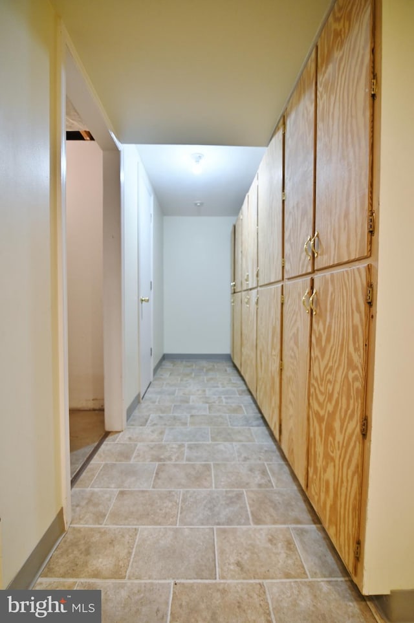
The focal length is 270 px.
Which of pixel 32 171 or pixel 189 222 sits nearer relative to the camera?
pixel 32 171

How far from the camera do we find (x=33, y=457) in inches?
37.8

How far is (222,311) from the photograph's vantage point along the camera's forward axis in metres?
4.94

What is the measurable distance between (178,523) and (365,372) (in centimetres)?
105

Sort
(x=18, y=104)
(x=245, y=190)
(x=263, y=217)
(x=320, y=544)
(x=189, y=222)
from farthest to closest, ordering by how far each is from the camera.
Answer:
(x=189, y=222) → (x=245, y=190) → (x=263, y=217) → (x=320, y=544) → (x=18, y=104)

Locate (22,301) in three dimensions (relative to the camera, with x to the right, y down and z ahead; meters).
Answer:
(-0.62, -0.03, 0.90)

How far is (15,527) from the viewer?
2.81 ft

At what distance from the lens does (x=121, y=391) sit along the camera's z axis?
6.85 feet

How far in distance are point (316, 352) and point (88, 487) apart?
1.39m

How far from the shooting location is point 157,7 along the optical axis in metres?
1.04

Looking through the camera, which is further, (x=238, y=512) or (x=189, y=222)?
(x=189, y=222)

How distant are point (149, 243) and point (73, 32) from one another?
218cm

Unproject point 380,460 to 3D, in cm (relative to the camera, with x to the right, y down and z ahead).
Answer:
(52, 45, 80)

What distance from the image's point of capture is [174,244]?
4891 millimetres

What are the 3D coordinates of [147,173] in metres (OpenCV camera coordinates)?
(-0.71, -1.63, 3.18)

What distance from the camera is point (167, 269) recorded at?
4.89 metres

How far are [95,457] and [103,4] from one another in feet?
7.50

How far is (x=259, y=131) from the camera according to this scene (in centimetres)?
185

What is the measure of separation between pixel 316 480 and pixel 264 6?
75.7 inches

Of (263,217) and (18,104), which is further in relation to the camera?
(263,217)

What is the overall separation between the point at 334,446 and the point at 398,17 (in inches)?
53.1

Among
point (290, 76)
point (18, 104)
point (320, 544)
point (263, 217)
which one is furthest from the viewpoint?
point (263, 217)

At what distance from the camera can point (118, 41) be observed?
1.19m
